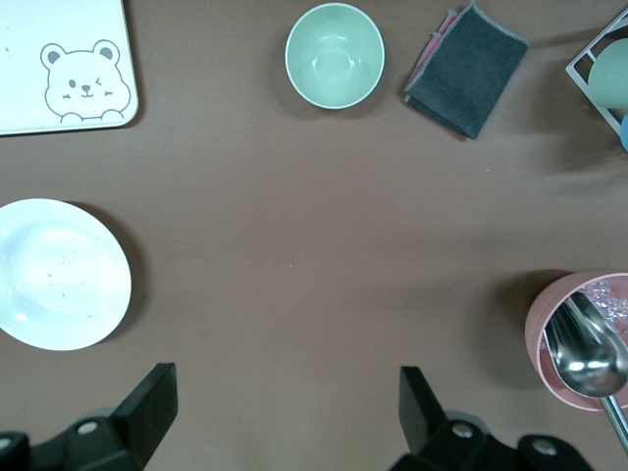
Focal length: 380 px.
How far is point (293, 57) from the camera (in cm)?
47.5
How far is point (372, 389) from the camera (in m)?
0.610
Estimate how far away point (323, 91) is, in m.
0.501
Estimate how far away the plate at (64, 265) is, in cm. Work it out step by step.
Actual size ≈ 21.8 cm
Edge pixels: (65, 203), (65, 349)
Apparent size = 349 − 203 = 146 px
Depth = focal length × actual size / apparent size = 380 × 21.8 / 146 = 56.7 cm
